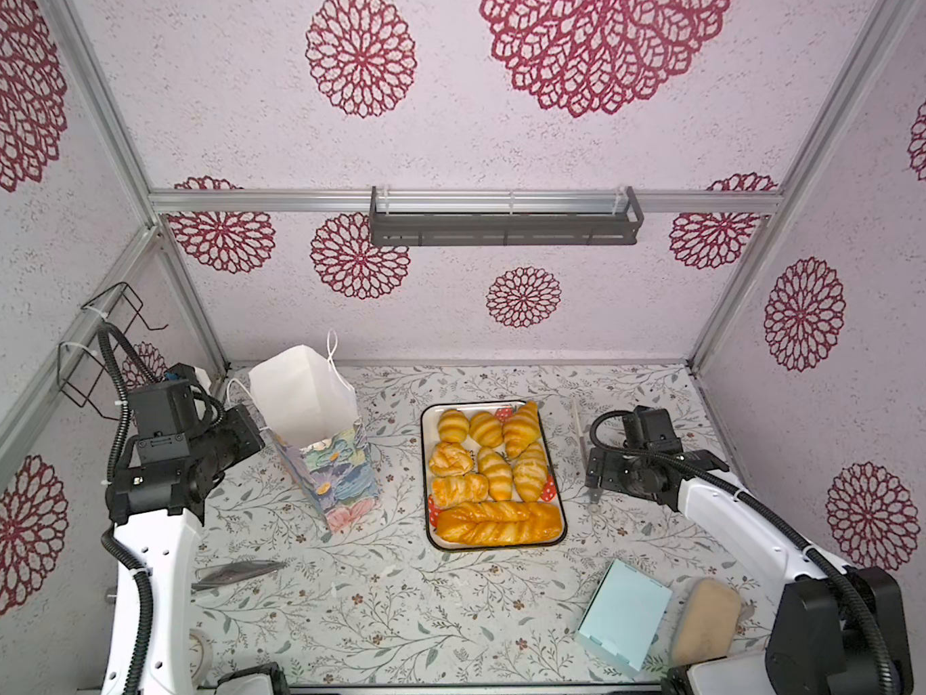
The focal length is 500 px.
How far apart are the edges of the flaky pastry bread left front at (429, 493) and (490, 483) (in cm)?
11.6
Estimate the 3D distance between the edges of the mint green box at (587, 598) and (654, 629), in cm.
11.0
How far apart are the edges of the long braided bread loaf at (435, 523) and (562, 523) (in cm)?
23.4
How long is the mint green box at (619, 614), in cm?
16.1
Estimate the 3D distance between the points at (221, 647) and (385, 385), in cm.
62.8
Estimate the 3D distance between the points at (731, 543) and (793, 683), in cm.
13.7
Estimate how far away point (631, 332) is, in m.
1.234
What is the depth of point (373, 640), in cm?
83.6
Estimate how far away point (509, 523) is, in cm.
92.5
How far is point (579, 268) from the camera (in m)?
1.088
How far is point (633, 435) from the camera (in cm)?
72.4
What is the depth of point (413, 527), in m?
0.970
